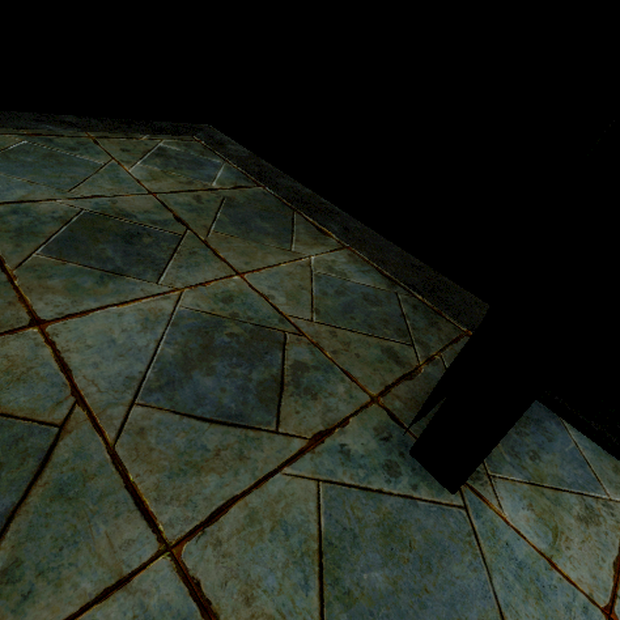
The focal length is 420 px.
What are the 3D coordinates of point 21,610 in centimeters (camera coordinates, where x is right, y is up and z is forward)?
(-80, -82, 123)

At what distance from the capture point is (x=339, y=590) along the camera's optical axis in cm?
153

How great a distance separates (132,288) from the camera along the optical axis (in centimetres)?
238

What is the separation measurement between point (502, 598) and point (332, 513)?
69cm

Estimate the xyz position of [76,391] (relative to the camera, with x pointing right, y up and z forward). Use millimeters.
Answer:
(-978, -332, 1779)

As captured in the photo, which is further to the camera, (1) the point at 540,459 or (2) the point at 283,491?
(1) the point at 540,459

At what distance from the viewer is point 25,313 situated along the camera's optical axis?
2.01 meters

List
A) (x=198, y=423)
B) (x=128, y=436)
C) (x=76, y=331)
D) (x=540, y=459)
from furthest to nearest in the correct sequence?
(x=540, y=459) → (x=76, y=331) → (x=198, y=423) → (x=128, y=436)

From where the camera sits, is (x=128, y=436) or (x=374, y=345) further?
(x=374, y=345)

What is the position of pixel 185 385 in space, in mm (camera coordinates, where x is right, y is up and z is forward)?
(-581, -338, 1980)

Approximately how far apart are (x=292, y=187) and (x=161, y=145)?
145cm

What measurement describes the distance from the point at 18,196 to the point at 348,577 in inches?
116

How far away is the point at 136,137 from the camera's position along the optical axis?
4.19 meters

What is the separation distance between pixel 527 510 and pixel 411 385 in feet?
2.55

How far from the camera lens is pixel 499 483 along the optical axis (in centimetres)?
212

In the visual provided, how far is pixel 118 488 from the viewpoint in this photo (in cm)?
155

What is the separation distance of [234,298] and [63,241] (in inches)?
43.5

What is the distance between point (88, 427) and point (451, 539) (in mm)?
1526

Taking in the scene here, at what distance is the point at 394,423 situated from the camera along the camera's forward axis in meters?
2.21

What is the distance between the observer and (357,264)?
3.46m

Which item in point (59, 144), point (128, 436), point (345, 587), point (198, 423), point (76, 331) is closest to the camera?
point (345, 587)

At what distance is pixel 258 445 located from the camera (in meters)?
1.86

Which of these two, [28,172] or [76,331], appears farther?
[28,172]
